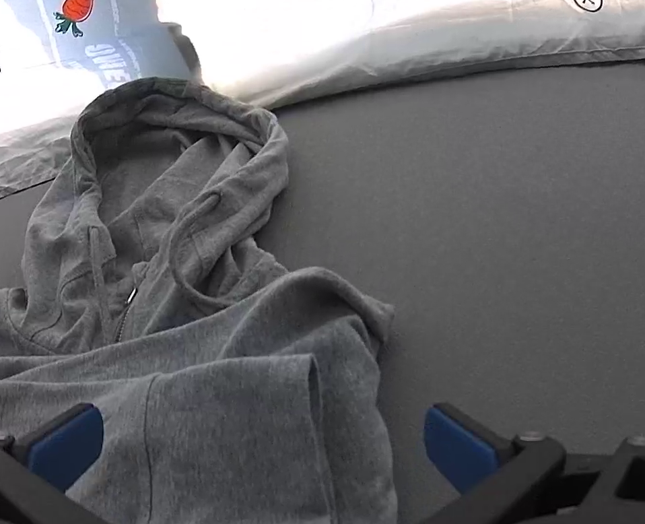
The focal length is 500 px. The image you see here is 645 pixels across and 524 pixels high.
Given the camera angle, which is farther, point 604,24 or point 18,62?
point 18,62

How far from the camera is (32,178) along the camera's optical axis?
0.512 m

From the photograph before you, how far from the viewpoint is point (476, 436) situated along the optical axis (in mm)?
102

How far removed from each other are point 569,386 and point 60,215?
38.6 cm

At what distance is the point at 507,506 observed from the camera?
0.067 m

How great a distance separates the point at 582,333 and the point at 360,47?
0.306 metres

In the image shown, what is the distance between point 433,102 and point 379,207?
4.95 inches

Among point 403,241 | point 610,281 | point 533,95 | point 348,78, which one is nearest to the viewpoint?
point 610,281

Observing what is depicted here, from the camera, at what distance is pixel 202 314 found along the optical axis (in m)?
0.268

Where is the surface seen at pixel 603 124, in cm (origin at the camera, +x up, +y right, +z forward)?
(9.9, 20.5, 31.4)

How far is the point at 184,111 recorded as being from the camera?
429mm

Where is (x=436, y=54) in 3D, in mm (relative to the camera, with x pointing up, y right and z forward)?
(177, 101, 400)

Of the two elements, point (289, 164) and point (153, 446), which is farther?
point (289, 164)

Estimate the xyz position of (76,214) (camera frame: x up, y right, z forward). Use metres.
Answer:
(0.037, -0.183, 0.344)

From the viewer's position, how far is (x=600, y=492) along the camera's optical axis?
0.221 feet

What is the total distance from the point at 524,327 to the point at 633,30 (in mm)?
327

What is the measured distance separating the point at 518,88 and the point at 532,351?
0.240 metres

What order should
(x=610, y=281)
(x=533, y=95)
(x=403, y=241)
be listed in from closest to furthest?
1. (x=610, y=281)
2. (x=403, y=241)
3. (x=533, y=95)

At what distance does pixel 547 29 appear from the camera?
375mm

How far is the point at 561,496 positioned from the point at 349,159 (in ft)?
0.997

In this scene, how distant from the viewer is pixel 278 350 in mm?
207

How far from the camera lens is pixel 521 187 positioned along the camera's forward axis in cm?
29.4

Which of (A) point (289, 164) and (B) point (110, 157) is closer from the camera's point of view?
(A) point (289, 164)
